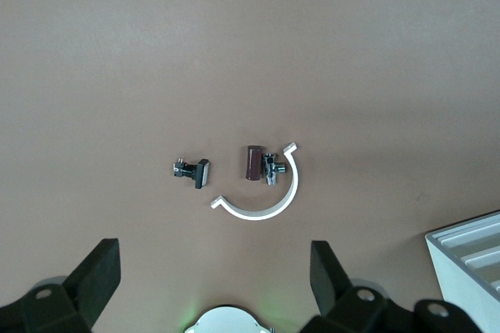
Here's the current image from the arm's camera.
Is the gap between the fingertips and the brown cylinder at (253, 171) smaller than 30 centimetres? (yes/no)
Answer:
No.
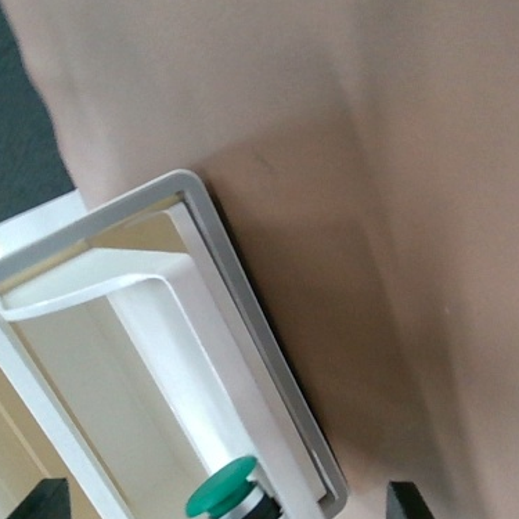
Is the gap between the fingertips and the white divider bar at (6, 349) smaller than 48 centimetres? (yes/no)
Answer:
Yes.
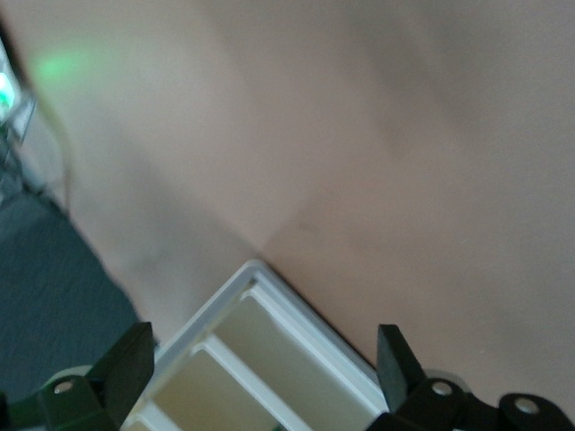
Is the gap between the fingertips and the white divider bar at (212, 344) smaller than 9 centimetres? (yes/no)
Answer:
No.
